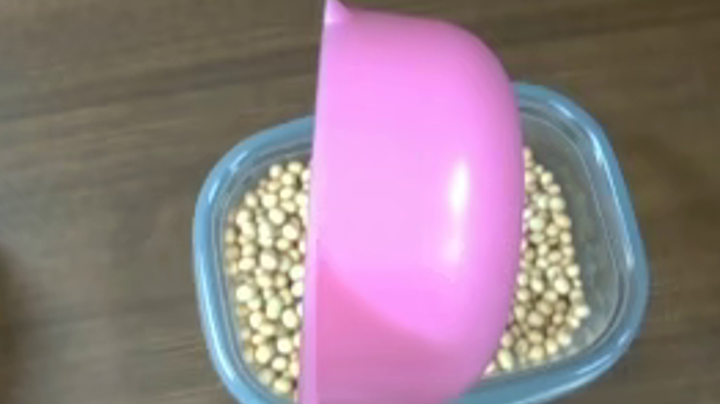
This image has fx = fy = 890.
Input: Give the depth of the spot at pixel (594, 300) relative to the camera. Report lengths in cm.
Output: 34.2 cm.
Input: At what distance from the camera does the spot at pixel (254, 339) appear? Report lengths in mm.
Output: 322 mm.
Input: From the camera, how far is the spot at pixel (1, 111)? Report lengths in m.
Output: 0.416 m.
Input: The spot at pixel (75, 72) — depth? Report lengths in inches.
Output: 16.6 in.
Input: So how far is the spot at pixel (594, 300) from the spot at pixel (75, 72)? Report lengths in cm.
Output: 25.8 cm.
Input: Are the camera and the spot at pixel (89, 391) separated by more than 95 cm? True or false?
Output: False.
